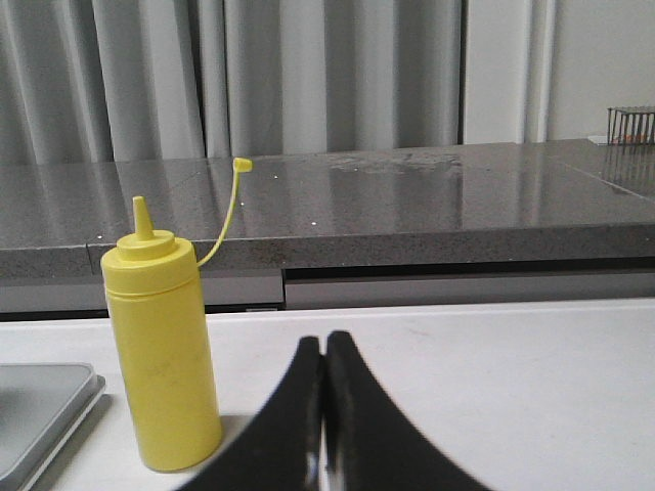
Compared with the jaws, the bottle @ (154, 291) is off to the left.
The gripper's remaining advance to be level with the bottle @ (154, 291) is 19.9 cm.
